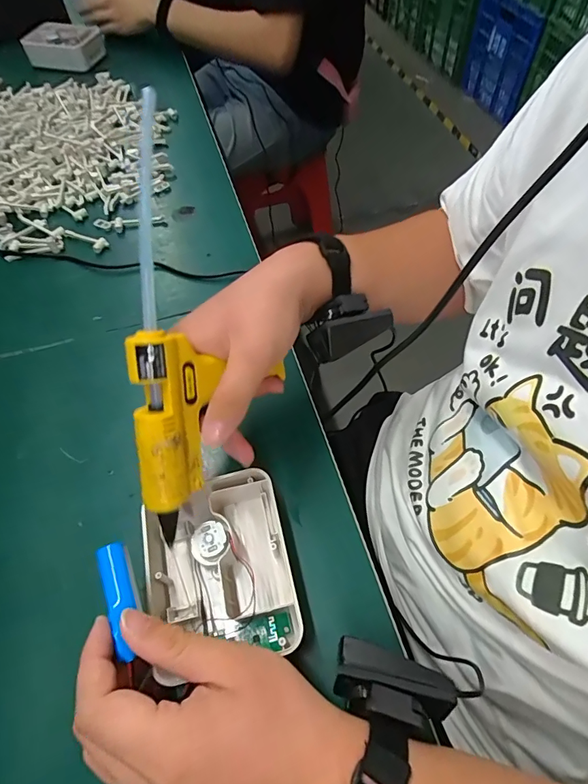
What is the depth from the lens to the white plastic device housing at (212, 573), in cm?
31.6
